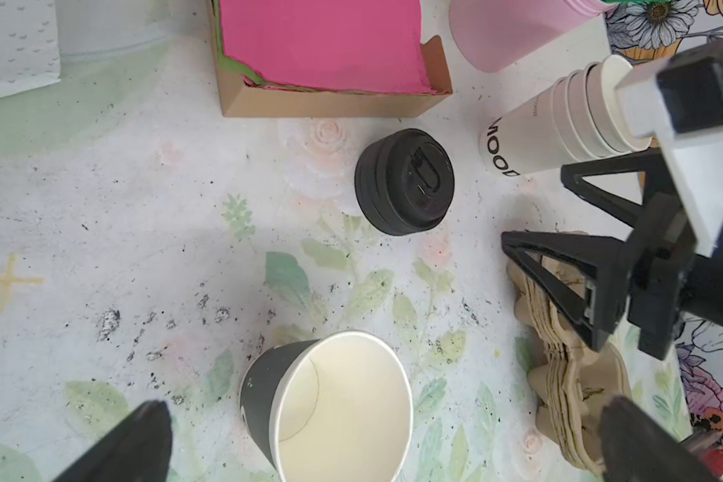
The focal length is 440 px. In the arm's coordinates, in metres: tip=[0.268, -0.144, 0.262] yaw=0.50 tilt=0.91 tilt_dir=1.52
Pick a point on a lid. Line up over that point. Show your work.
Lid: pixel (405, 181)
Spot straight below the gripper: (180, 346)
Gap right in the image: about 0.162 m
Gap up in the image: about 0.124 m
Image right, in the arm's axes = (cos(yaw), sin(yaw)) = (cos(0.50), sin(0.50)) = (0.878, 0.479)
Image up, in the arm's axes = (-sin(yaw), cos(yaw)) = (-0.479, 0.878)
Move = gap right * image right + gap up * image up = 0.162 * (0.878, 0.479) + 0.124 * (-0.479, 0.878) = (0.083, 0.186) m
Target = tip + move = (0.268, -0.144) + (0.083, 0.186) = (0.351, 0.042) m
Length of the move = sqrt(0.083^2 + 0.186^2) = 0.204 m
Lined up before moving (within 0.02 m)? 0.204 >= 0.02, so no
